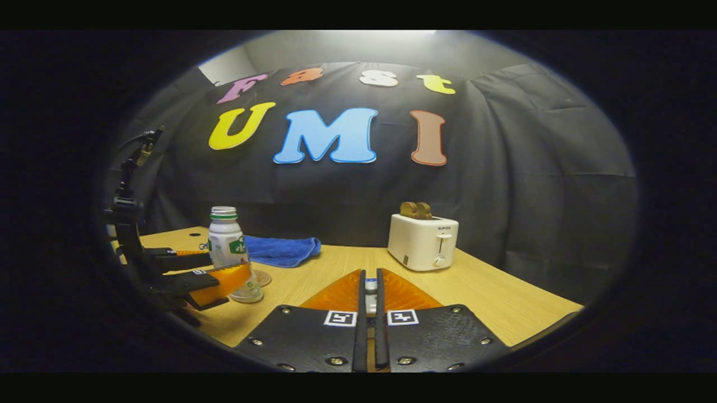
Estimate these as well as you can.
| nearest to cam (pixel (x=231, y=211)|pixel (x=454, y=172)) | pixel (x=231, y=211) |
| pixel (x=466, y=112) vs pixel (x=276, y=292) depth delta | 310 millimeters |
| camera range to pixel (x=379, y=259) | 487 millimeters |
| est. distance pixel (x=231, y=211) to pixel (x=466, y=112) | 1038 millimeters |
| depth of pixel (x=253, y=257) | 380 millimeters |
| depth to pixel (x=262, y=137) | 517 millimeters |
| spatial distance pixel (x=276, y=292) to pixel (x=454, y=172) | 744 millimeters |
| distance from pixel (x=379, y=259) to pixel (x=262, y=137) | 666 millimeters |
